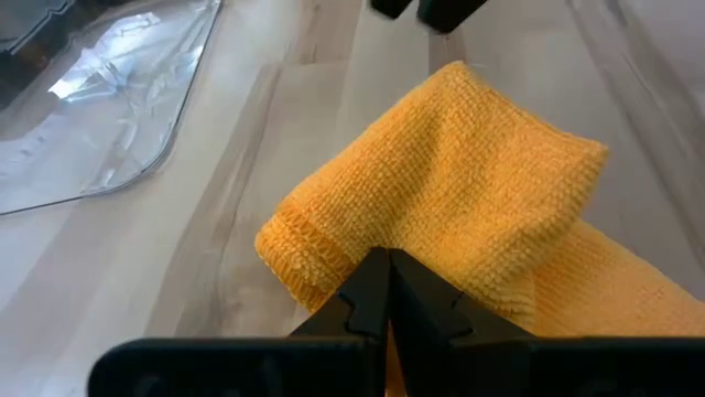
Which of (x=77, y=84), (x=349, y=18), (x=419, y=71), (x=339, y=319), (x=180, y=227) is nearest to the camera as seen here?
(x=339, y=319)

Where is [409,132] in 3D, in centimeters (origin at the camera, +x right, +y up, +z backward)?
(1.6, 2.0, -10.6)

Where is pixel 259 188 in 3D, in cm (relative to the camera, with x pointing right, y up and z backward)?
(-4.2, 0.6, -15.6)

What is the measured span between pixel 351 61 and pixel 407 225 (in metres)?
0.126

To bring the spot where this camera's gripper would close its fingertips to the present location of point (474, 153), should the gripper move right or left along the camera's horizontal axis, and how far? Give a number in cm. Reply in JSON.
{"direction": "right", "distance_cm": 2.3}

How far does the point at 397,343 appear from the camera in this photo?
0.296 ft

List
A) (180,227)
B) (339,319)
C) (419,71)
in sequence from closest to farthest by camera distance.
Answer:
(339,319)
(180,227)
(419,71)

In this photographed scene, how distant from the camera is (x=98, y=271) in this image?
0.149 meters

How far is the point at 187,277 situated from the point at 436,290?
0.103 m

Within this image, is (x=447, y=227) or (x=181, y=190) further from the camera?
(x=181, y=190)

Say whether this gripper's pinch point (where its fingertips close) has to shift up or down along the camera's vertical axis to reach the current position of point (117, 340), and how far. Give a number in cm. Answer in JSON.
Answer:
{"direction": "down", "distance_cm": 3.1}

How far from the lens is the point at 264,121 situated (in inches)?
7.18

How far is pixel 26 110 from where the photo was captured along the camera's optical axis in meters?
0.249

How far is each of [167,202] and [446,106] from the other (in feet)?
0.430

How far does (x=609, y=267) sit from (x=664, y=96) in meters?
0.085

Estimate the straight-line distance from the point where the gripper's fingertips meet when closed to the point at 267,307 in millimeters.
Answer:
46

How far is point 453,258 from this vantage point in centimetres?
9.4

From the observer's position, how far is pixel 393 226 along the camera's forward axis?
0.343 ft

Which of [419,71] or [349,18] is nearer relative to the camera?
[419,71]

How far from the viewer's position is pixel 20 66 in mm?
281

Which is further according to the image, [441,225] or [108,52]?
[108,52]

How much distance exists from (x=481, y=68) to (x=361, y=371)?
166 mm

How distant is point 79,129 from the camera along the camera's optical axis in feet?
0.720

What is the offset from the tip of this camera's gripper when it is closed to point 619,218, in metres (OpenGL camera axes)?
(0.074, 0.014, -0.003)

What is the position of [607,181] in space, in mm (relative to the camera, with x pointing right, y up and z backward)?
(87, 7, -121)

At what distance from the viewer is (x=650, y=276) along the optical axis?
0.313 feet

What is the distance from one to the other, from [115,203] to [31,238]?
44 millimetres
